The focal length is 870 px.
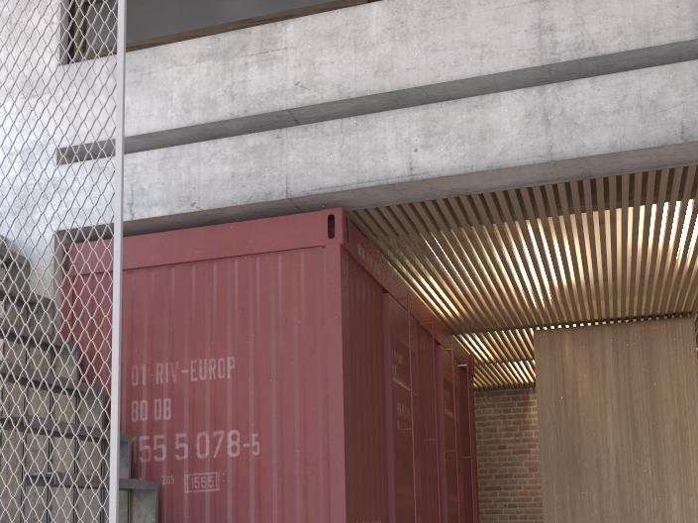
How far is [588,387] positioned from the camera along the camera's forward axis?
26.9ft

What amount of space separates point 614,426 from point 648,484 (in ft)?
2.04

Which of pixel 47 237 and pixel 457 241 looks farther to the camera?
pixel 457 241

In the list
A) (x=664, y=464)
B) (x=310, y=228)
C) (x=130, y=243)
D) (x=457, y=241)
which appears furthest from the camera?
(x=664, y=464)

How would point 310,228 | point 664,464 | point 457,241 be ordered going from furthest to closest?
point 664,464 → point 457,241 → point 310,228

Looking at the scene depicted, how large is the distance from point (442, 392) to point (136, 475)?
131 inches

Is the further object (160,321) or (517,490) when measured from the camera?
(517,490)

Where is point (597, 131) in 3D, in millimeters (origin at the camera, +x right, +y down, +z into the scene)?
(1328, -683, 4796)

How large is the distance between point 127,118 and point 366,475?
274 cm

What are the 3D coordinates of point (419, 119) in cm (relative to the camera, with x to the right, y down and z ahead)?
(40, -79, 513)

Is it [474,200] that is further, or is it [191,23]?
[191,23]

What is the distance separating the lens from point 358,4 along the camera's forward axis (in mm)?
5552

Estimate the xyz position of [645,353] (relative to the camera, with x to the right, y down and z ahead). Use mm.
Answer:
(2790, 859, 8124)

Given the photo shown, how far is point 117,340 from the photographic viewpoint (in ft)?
13.7

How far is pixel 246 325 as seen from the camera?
523 cm

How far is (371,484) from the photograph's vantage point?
17.6ft

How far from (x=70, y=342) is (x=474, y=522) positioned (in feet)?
14.8

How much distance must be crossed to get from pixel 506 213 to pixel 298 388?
1.74 meters

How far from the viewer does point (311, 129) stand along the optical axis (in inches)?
210

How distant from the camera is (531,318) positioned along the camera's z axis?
27.1 ft

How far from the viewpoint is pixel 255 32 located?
564 cm

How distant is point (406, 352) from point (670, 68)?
2746 mm

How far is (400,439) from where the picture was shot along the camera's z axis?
6025mm
